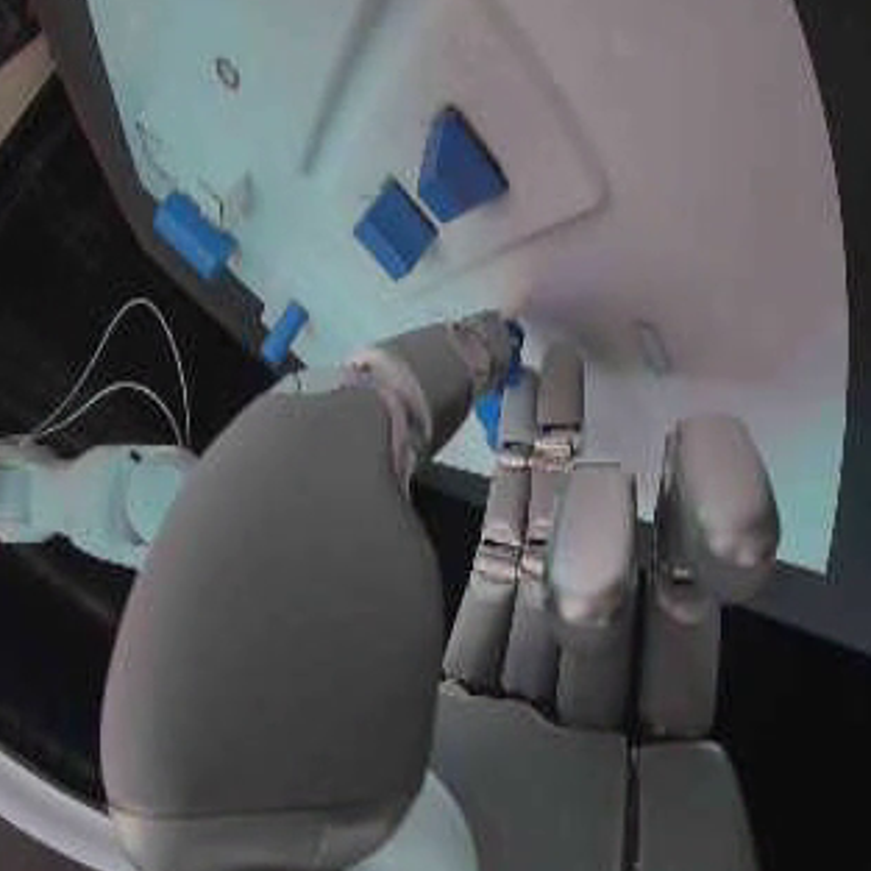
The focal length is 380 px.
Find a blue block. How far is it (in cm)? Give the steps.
Pixel: (460, 173)
Endpoints: (428, 137), (478, 208)
Size in the image = √((478 − 428)² + (208 − 137)²) = 87 px
True size ≈ 1.9 cm
Distance from the camera = focal length × true size / size in the image = 380 × 1.9 / 87 = 8.3 cm
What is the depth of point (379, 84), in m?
0.090
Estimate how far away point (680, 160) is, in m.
0.062
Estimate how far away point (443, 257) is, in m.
0.128
